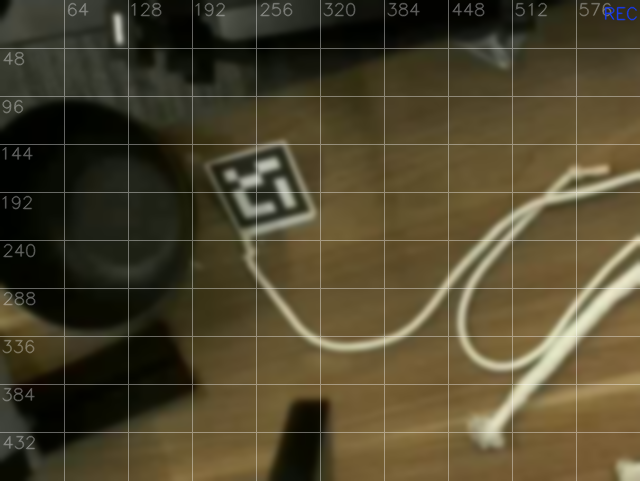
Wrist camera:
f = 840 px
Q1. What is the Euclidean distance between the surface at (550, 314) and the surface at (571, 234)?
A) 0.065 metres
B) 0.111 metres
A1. A

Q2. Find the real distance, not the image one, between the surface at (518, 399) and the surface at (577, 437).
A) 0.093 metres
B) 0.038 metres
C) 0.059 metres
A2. C

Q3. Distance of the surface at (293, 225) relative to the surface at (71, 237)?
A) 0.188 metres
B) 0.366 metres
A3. A

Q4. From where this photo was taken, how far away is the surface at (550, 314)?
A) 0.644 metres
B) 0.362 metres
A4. A

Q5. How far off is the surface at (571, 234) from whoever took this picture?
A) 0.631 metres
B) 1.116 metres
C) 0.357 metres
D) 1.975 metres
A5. A

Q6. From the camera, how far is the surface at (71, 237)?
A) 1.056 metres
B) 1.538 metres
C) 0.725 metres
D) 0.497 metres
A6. C

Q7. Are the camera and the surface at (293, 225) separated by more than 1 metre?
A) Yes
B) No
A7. B

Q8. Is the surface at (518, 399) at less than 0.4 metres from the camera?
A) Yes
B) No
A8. B

